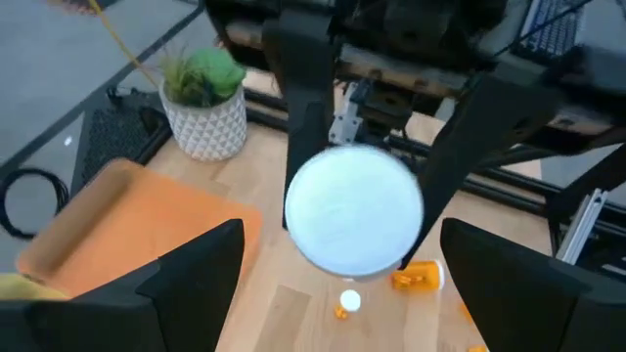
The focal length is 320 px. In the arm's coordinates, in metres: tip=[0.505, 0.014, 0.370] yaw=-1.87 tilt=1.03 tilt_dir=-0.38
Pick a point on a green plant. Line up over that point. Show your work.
Green plant: at (205, 74)
Going straight down, the gripper lands at: (344, 234)
Offset right in the picture ≈ -0.153 m
Offset up in the picture ≈ 0.363 m
Picture right, in the arm's axes = (cos(yaw), sin(yaw)) = (cos(-1.87), sin(-1.87)) = (-0.295, -0.956)
Picture up, in the arm's axes = (-sin(yaw), cos(yaw)) = (0.956, -0.295)
Move = offset right × picture right + offset up × picture up = -0.153 × (-0.295, -0.956) + 0.363 × (0.956, -0.295) = (0.392, 0.039) m
Goal = tip + move = (0.505, 0.014) + (0.392, 0.039) = (0.897, 0.053) m
Distance to move = √(0.392² + 0.039²) = 0.394 m
Lined up before moving (within 0.02 m)? 0.394 ≥ 0.02, so no
